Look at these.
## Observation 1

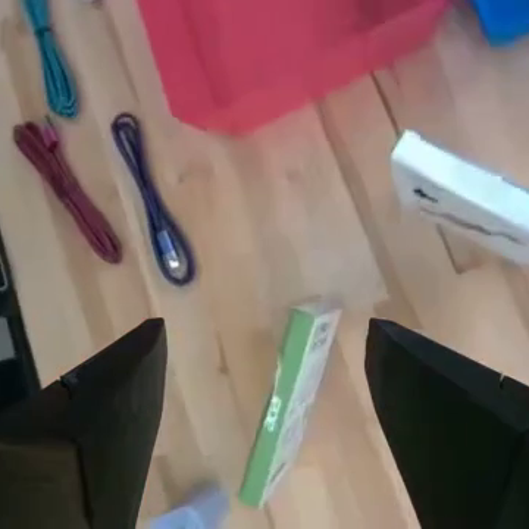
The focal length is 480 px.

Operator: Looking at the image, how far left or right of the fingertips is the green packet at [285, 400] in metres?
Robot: right: 0.020
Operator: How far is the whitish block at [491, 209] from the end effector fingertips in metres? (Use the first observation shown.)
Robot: 0.168
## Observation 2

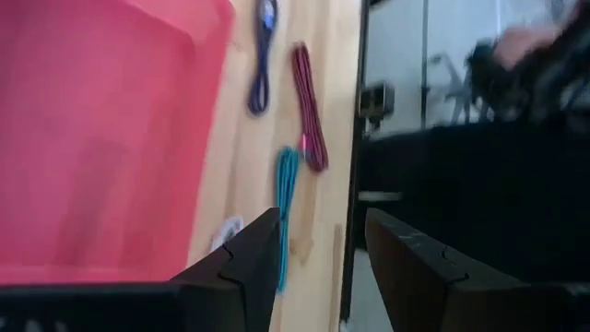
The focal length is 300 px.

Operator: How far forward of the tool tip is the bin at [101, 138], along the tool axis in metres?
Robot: 0.128
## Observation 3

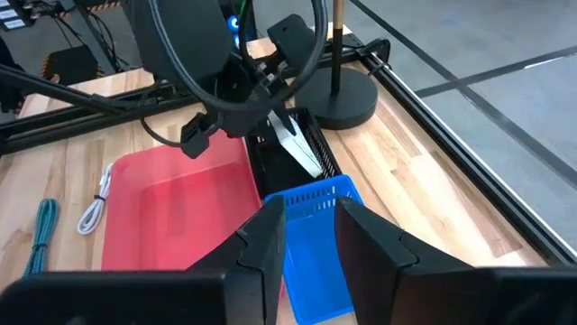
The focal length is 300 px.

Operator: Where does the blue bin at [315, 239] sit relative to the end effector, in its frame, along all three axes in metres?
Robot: right: 0.026, down: 0.174, forward: 0.226
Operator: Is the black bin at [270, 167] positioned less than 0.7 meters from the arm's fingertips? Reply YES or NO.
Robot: YES
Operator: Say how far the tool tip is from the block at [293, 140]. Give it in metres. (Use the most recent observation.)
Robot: 0.252
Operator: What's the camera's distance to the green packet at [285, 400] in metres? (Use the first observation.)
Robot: 0.259
